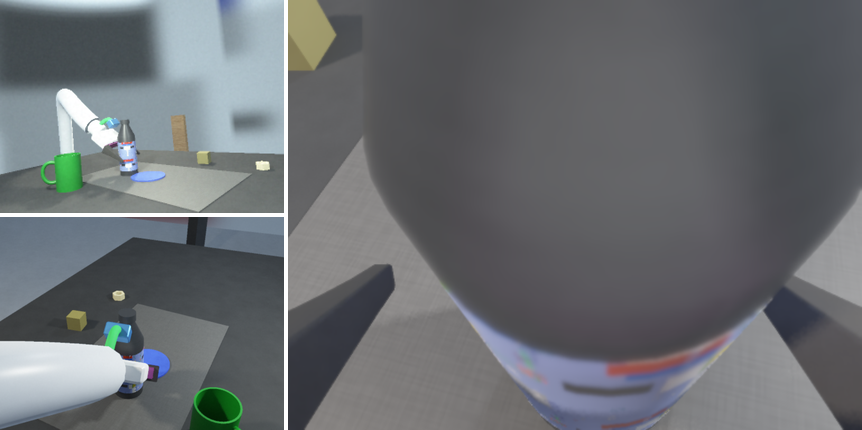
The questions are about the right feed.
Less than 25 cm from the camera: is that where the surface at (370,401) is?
yes

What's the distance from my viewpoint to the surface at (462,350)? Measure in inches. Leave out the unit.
5.9

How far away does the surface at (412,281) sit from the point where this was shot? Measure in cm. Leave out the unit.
16.7

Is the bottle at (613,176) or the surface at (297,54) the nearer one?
bottle at (613,176)

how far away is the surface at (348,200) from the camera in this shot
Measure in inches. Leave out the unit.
7.5

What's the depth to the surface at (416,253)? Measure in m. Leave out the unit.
0.175

